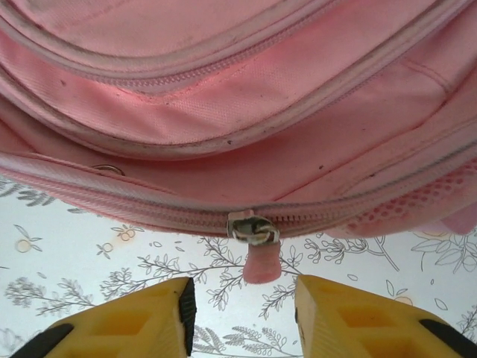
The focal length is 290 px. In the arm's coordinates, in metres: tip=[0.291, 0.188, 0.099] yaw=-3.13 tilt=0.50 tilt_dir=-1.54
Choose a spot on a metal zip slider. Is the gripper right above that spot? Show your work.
Metal zip slider: pixel (249, 227)
Where the gripper would land: (243, 245)
Offset right in the picture ≈ 0.002 m
Offset up in the picture ≈ 0.019 m
Picture right, in the arm's axes = (cos(yaw), sin(yaw)) = (cos(-3.13), sin(-3.13)) = (-1.000, -0.012)
Picture up, in the arm's axes = (-sin(yaw), cos(yaw)) = (0.012, -1.000)
Move = offset right · picture right + offset up · picture up = 0.002 · (-1.000, -0.012) + 0.019 · (0.012, -1.000) = (-0.002, -0.019) m
Target = tip + move = (0.291, 0.188) + (-0.002, -0.019) = (0.289, 0.169) m
Length of the move = √((-0.002)² + (-0.019)²) = 0.019 m
Lined up (within 0.02 m)? 0.019 < 0.02, so yes
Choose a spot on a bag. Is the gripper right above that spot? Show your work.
Bag: pixel (252, 122)
Where the gripper would land: (243, 245)
Offset right in the picture ≈ 0.005 m
Offset up in the picture ≈ 0.062 m
Picture right, in the arm's axes = (cos(yaw), sin(yaw)) = (cos(-3.13), sin(-3.13)) = (-1.000, -0.012)
Picture up, in the arm's axes = (-sin(yaw), cos(yaw)) = (0.012, -1.000)
Move = offset right · picture right + offset up · picture up = 0.005 · (-1.000, -0.012) + 0.062 · (0.012, -1.000) = (-0.004, -0.062) m
Target = tip + move = (0.291, 0.188) + (-0.004, -0.062) = (0.287, 0.126) m
Length of the move = √((-0.004)² + (-0.062)²) = 0.062 m
Lined up (within 0.02 m)? 0.062 ≥ 0.02, so no
